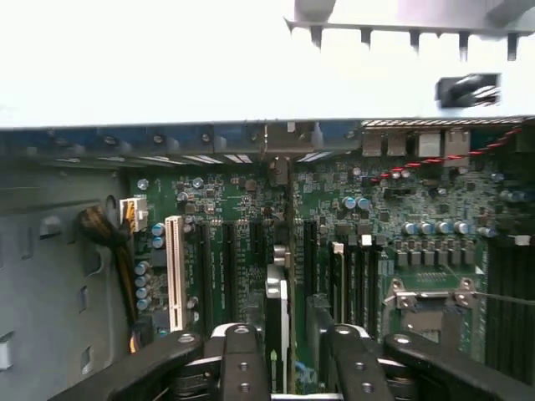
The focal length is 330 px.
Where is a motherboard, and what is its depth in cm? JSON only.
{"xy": [376, 231], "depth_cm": 25.3}
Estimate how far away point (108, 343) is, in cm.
22.5
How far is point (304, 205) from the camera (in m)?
0.25
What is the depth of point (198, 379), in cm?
9.3
